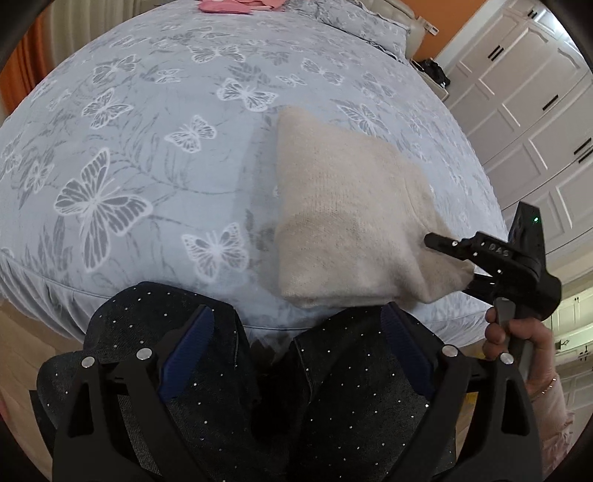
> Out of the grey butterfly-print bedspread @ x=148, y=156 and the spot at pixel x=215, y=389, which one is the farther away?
grey butterfly-print bedspread @ x=148, y=156
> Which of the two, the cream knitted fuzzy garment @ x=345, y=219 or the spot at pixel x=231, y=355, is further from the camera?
cream knitted fuzzy garment @ x=345, y=219
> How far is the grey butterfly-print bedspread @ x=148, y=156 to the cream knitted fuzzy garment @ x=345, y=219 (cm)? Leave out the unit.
25.8
